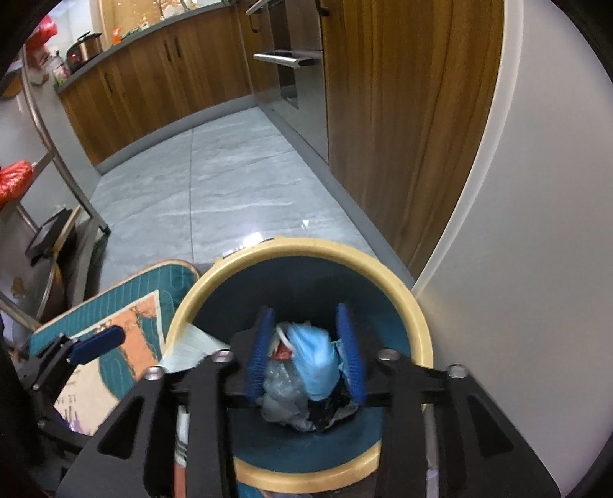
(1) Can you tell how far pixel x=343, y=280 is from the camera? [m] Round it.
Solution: Approx. 0.27 metres.
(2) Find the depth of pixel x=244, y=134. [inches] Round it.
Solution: Approx. 41 inches.
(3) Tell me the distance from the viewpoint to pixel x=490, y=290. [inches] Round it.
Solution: Approx. 5 inches.
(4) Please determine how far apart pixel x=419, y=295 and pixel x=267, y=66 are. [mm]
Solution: Approx. 985 millimetres.
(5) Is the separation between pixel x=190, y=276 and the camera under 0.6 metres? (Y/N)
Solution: Y.
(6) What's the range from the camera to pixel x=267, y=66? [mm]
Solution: Approx. 721 millimetres.
